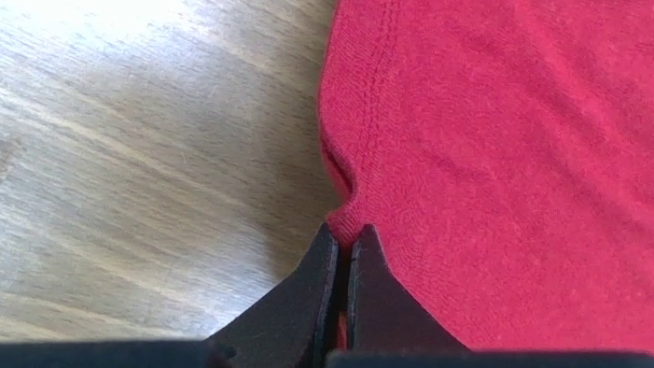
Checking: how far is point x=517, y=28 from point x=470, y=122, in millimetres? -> About 38mm, straight-line.
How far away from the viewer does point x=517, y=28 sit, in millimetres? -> About 211mm.
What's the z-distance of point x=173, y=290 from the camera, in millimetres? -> Its depth is about 194mm.
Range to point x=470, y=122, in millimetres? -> It's roughly 212mm from the lens.
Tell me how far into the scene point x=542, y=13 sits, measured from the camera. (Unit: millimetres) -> Its depth is about 216mm.
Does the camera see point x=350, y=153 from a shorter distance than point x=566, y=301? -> yes
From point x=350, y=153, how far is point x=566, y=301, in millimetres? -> ~116mm
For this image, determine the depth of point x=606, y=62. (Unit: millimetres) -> Somewhere near 226mm.
